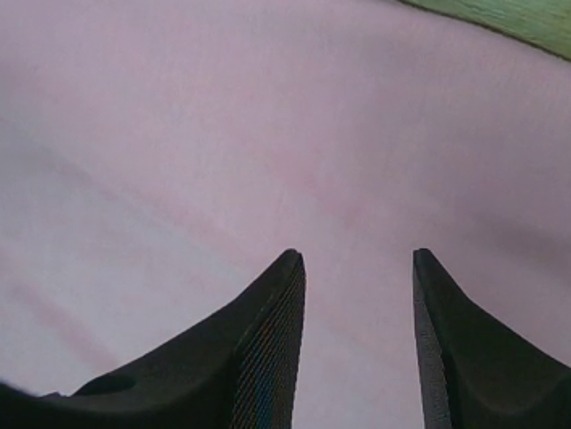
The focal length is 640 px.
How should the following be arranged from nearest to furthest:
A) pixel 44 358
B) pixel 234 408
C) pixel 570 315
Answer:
pixel 234 408
pixel 570 315
pixel 44 358

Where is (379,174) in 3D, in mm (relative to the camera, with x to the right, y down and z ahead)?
(28, -12, 185)

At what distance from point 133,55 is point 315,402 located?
0.134m

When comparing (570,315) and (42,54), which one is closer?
(570,315)

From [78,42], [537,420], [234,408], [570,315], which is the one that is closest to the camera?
[537,420]

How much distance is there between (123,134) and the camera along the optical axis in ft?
0.767

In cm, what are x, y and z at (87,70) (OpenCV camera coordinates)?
(-6.9, -5.1, 23.3)

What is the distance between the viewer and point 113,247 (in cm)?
25.9

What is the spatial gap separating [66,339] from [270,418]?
21.2cm

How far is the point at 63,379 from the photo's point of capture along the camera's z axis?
0.308 metres

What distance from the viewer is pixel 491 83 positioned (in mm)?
158

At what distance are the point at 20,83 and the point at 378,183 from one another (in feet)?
0.486

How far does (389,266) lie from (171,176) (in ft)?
0.276

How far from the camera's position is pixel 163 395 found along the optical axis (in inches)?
2.92

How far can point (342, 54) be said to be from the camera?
7.03 inches

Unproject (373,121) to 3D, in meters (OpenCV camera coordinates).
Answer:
(0.025, -0.027, 0.180)

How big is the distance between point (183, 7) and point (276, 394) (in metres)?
0.136

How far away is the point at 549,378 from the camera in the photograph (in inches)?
2.91

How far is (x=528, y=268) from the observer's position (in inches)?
6.62

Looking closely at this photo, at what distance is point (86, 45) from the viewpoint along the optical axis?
231 millimetres

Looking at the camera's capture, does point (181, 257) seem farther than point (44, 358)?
No

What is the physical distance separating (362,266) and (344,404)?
53 mm

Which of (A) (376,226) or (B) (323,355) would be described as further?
(B) (323,355)
